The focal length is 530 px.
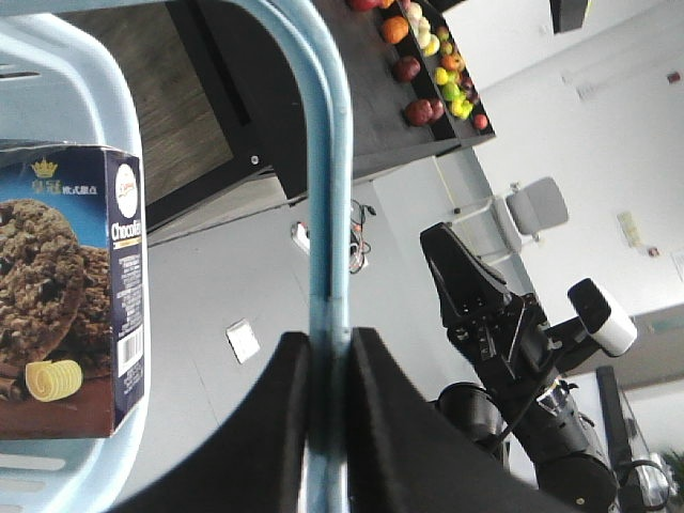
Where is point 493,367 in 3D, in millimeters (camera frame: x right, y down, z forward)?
(120, 98, 389)

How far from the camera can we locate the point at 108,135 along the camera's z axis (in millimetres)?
245

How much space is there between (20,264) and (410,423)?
200 millimetres

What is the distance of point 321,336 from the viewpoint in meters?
0.110

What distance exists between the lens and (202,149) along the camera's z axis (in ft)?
3.049

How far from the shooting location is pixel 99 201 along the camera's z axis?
0.225 m

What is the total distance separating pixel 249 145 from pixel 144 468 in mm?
775

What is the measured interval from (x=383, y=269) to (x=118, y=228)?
2.725 metres

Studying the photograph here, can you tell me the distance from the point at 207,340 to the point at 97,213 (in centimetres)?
131.6

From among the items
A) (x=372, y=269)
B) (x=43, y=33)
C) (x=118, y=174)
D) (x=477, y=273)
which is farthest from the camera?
(x=372, y=269)

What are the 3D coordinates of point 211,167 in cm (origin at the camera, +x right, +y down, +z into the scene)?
(-20.6, -11.5, 92.6)

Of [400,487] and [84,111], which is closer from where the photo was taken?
[400,487]

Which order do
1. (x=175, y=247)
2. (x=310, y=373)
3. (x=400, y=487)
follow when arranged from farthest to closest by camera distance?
(x=175, y=247)
(x=310, y=373)
(x=400, y=487)

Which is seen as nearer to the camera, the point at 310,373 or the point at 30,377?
the point at 310,373

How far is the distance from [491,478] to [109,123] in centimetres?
23.0

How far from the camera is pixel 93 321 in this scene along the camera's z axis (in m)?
0.224

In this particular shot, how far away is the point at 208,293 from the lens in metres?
1.557

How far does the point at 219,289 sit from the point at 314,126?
5.056 ft

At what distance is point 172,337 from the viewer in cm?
138.1

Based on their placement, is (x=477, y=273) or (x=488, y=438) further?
(x=488, y=438)

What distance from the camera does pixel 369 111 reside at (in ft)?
4.179

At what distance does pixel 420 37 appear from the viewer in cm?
210.0

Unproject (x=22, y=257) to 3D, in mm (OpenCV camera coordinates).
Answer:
(-126, 10, 220)
